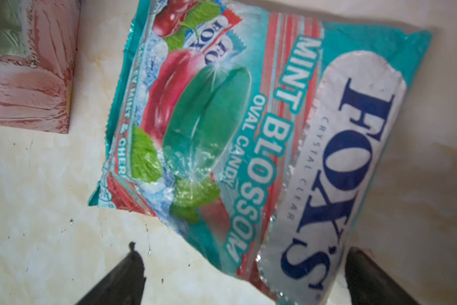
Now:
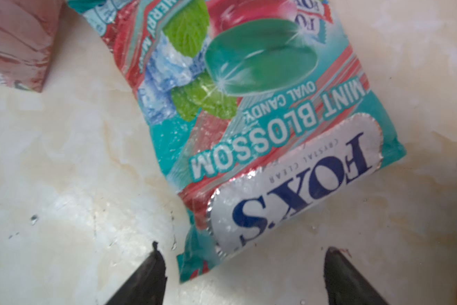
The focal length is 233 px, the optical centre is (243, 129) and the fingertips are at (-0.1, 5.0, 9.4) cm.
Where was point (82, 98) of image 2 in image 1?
[88, 135]
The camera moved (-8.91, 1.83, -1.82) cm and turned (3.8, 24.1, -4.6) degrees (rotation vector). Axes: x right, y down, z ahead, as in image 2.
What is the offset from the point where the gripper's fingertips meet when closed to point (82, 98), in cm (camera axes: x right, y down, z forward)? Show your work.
Match in image 1: (88, 135)
Lens distortion: small
Corrected for the turn = (88, 135) rotated by (-3.8, -24.1, 4.6) degrees = (-128, 134)
Parallax in x = -128 - 82 = -210 px
Pixels from centre = -128 - 243 = -371 px
Depth = (focal length · move right - pixels from centre · move ahead) / parallax = (233 · (-8.91) - (-371) · (-1.82)) / (-210) = (-2076.03 - 675.22) / (-210) = -2751.25 / (-210) = 13.1 cm
Right of the camera ≈ -9.0 cm
Down from the camera ≈ -1.6 cm
From the fingertips = (right, down, depth) - fingertips = (-9.0, -1.6, 13.1) - (-0.1, 5.0, 9.4) = (-8.9, -6.6, 3.7) cm
Between the fingers? no
